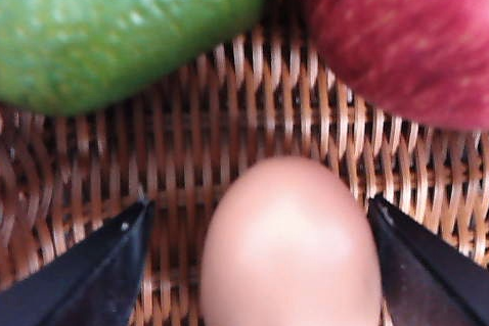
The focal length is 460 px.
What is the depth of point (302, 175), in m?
0.106
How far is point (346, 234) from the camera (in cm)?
10.1
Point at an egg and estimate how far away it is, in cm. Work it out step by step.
Location: (291, 278)
Edge pixels: (204, 251), (375, 251)
Apparent span = 375 - 204 = 171 px
True span ≈ 3.9 cm
Depth = focal length × true span / apparent span = 460 × 3.9 / 171 = 10.5 cm
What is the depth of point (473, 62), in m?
0.067
